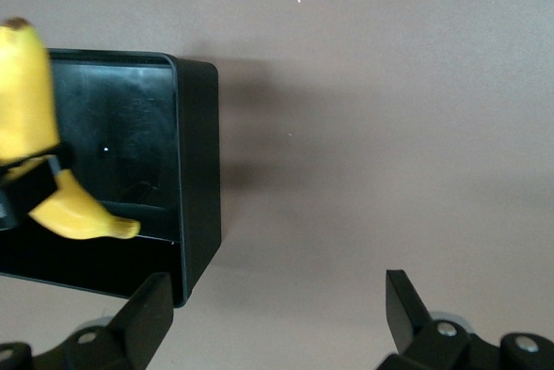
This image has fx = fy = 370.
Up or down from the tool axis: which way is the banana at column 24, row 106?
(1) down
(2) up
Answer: (2) up
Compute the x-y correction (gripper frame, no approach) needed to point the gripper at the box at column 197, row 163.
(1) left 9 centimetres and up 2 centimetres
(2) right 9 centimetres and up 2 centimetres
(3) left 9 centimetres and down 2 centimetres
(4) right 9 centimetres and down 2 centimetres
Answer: (1) left 9 centimetres and up 2 centimetres
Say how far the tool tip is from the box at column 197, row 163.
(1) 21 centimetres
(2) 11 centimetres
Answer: (1) 21 centimetres
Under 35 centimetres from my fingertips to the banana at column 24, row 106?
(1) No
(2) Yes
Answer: (2) Yes
